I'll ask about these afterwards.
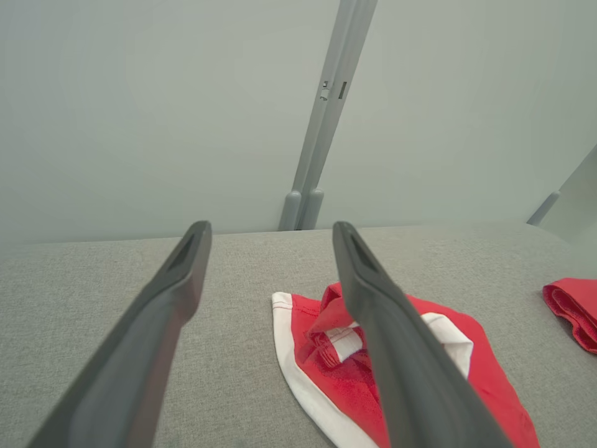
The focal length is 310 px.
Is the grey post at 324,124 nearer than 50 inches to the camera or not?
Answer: yes
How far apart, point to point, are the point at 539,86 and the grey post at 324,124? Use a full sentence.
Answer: A straight line from the point at 539,86 to the grey post at 324,124 would be 22.9 inches long.
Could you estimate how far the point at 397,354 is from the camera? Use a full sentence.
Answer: The z-distance from the camera to the point at 397,354 is 2.7 inches.
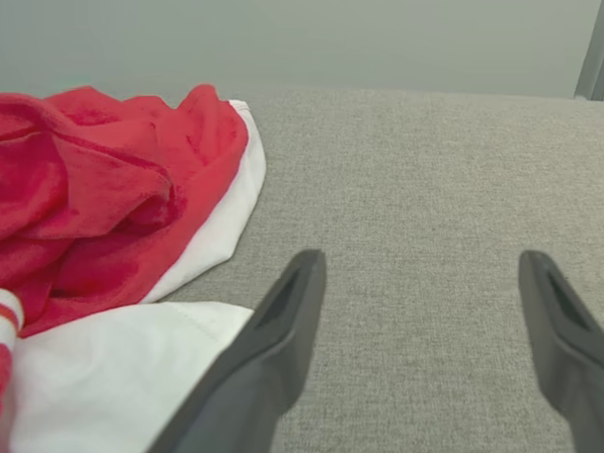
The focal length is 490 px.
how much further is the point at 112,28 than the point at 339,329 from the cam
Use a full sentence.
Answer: The depth gap between the point at 339,329 and the farther point at 112,28 is 21.1 inches.
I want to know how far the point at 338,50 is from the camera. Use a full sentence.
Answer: The distance from the camera to the point at 338,50 is 28.2 inches.
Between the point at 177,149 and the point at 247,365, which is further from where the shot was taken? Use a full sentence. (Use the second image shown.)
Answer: Depth comparison of the point at 247,365 and the point at 177,149: the farther is the point at 177,149.
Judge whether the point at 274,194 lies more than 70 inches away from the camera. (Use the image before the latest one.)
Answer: no
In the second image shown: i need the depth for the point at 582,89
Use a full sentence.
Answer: In camera coordinates, the point at 582,89 has a depth of 27.3 inches.
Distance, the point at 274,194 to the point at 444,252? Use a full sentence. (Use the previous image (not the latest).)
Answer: Going straight from the point at 274,194 to the point at 444,252 covers 15.4 inches.
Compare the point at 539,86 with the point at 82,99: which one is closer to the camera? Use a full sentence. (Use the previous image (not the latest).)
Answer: Of the two, the point at 539,86 and the point at 82,99, the one nearest the camera is the point at 82,99.
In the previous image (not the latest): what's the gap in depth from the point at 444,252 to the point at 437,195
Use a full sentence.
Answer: From the viewpoint, the point at 437,195 is farther than the point at 444,252 by approximately 18.9 inches.
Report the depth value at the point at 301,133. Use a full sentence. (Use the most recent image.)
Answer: The estimated depth of the point at 301,133 from the camera is 13.9 inches.
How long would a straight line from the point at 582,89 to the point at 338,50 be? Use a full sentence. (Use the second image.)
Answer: The real-world distance between the point at 582,89 and the point at 338,50 is approximately 15.3 inches.
